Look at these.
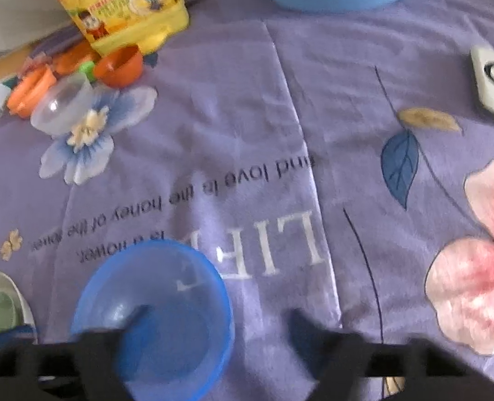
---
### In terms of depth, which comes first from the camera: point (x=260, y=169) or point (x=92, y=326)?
point (x=92, y=326)

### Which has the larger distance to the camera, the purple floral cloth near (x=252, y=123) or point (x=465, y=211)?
purple floral cloth near (x=252, y=123)

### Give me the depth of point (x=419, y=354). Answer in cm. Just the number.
7.4

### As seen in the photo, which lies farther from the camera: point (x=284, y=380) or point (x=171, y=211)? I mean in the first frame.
point (x=171, y=211)

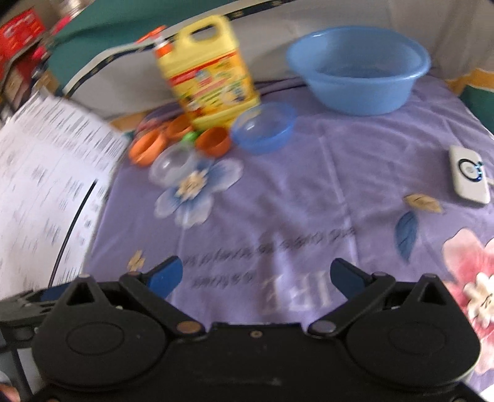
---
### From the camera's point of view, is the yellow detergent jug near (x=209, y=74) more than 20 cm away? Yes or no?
yes

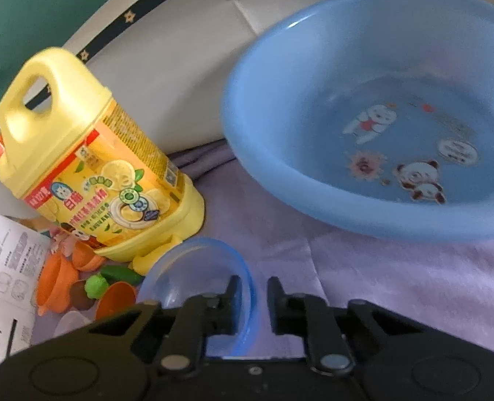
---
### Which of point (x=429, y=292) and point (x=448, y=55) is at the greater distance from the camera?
point (x=448, y=55)

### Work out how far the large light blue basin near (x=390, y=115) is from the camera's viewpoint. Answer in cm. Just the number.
22.6

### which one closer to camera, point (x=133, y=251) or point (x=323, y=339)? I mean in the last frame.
point (x=323, y=339)

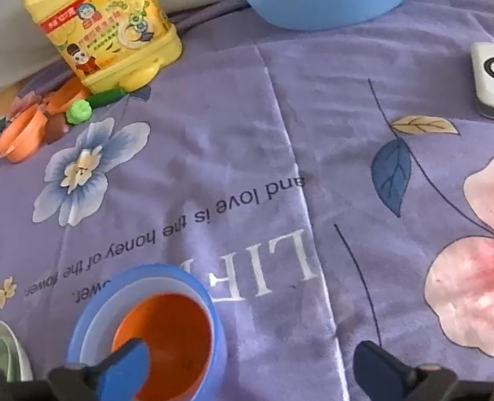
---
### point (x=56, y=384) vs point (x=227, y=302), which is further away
point (x=227, y=302)

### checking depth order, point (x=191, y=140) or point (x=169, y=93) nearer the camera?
point (x=191, y=140)

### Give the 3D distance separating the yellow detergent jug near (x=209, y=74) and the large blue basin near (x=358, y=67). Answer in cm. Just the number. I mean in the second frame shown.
33.3

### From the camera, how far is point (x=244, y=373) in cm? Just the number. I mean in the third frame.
5.1

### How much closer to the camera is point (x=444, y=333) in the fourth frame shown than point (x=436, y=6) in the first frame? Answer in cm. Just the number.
13.7

